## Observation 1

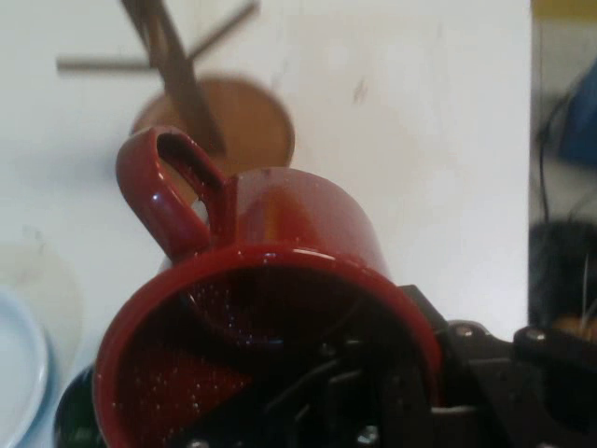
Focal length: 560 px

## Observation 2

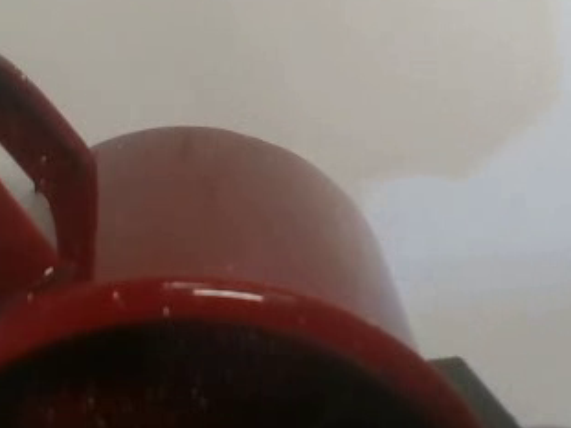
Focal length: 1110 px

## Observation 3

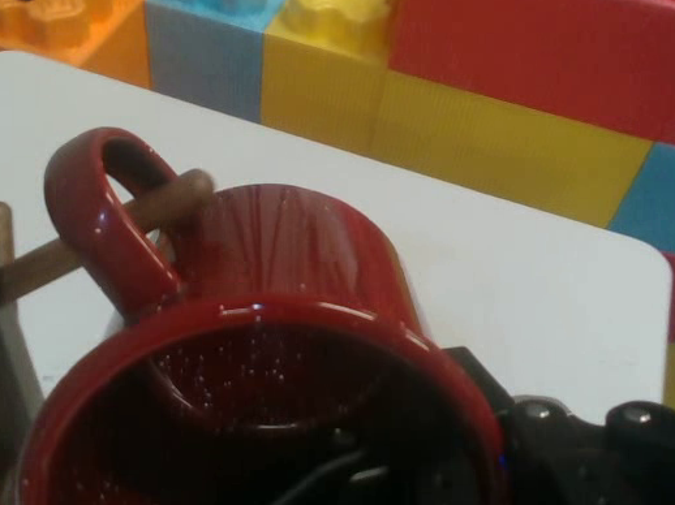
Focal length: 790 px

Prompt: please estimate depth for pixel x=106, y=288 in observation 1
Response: Pixel x=106, y=288 in observation 1 sits about 482 mm away.

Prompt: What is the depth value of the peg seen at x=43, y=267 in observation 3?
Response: It's about 194 mm away.

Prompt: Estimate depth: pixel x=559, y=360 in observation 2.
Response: Approximately 276 mm.

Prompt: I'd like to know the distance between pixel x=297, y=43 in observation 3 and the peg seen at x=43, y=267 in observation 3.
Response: That's roughly 764 mm.

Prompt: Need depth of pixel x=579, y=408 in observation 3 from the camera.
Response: That's 519 mm.

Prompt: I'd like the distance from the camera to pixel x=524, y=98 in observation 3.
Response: Depth: 883 mm.

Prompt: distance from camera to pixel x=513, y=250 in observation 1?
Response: Approximately 474 mm.

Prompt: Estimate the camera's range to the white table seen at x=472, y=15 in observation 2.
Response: Estimated at 274 mm.

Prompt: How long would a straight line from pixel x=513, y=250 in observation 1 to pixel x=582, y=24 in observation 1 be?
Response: Straight line: 944 mm.

